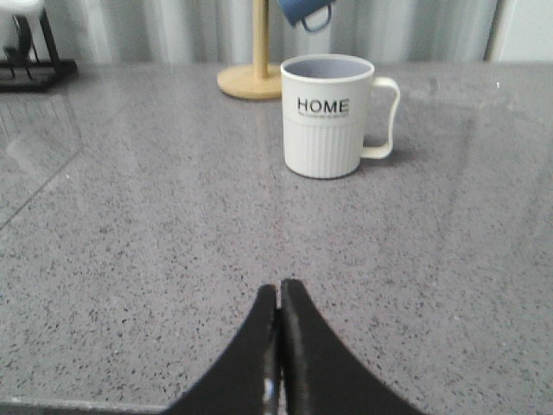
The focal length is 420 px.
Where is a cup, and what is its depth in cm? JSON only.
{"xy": [327, 88], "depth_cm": 35.8}
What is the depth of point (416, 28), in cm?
74.7
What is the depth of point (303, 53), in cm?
76.6
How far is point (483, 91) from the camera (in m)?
0.609
